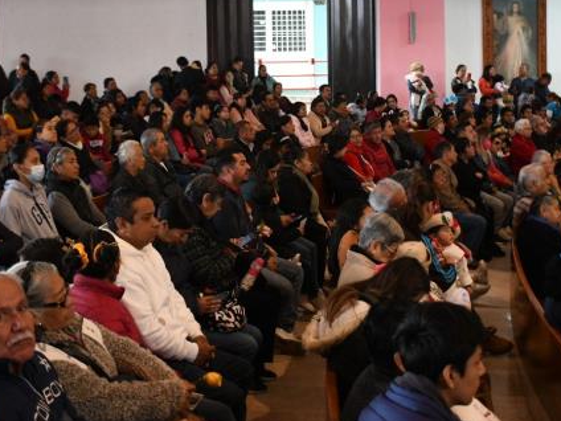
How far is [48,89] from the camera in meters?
11.9

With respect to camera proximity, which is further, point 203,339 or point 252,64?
point 252,64

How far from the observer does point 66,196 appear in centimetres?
604

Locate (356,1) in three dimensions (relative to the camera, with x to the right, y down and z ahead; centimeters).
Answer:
(130, -356, 1693)

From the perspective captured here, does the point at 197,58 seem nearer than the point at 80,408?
No

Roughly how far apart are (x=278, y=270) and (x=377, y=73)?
11023 mm

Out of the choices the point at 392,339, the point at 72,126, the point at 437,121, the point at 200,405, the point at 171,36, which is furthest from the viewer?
the point at 171,36

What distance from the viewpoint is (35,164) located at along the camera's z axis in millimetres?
5776

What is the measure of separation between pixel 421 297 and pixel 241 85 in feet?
34.9

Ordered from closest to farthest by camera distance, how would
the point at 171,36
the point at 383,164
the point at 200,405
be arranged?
the point at 200,405 < the point at 383,164 < the point at 171,36

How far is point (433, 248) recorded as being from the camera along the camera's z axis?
18.4 ft

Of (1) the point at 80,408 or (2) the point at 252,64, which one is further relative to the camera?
(2) the point at 252,64

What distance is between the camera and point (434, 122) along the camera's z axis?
37.5 ft

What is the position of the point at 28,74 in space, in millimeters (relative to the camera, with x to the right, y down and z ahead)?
(-2970, -1597, 11697)

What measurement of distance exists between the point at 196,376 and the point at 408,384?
164cm

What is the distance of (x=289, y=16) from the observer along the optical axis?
2186 centimetres

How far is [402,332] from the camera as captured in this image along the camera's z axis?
9.03 feet

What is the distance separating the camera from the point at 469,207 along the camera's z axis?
8.48 metres

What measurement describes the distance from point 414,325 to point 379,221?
1.95m

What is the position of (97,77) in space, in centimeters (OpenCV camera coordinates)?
(-270, -196, 1462)

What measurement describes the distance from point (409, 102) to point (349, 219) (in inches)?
444

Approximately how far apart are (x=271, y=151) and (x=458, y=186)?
247 cm

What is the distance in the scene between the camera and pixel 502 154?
10.8 m
